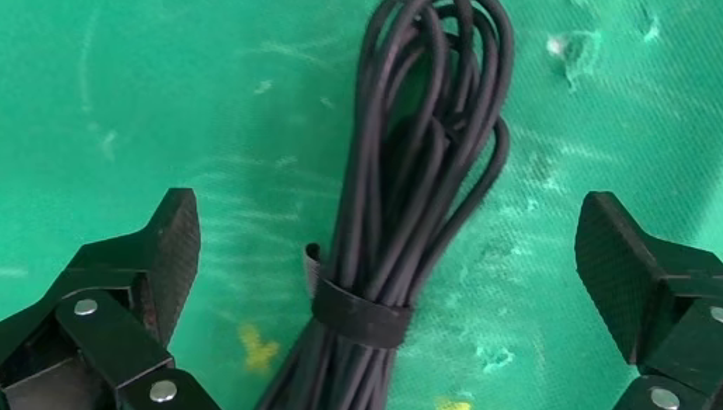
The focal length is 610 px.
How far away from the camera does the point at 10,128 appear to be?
0.177 metres

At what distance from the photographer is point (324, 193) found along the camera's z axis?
0.180m

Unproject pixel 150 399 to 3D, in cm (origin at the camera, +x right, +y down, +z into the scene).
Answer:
(-2.9, 2.7, 8.6)

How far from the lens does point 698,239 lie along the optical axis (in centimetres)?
18.3

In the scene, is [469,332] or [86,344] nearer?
[86,344]

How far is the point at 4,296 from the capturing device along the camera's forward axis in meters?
0.187

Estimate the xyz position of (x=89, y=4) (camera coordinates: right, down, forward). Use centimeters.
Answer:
(-7.8, -5.7, 17.0)

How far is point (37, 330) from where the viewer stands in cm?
10.4

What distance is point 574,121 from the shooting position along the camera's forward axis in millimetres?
176

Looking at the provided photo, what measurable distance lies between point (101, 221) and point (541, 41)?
139 mm

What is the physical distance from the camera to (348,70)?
0.173 m

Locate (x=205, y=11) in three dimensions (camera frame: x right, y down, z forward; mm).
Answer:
(-44, -55, 170)

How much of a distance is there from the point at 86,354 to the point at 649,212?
0.511 ft

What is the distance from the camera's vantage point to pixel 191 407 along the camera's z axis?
85 mm

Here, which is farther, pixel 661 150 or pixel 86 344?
pixel 661 150

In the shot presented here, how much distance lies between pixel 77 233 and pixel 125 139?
0.107ft

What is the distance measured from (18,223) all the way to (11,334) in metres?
0.094

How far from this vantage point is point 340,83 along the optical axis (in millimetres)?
174

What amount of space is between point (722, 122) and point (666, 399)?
122mm

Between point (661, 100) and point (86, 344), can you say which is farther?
point (661, 100)
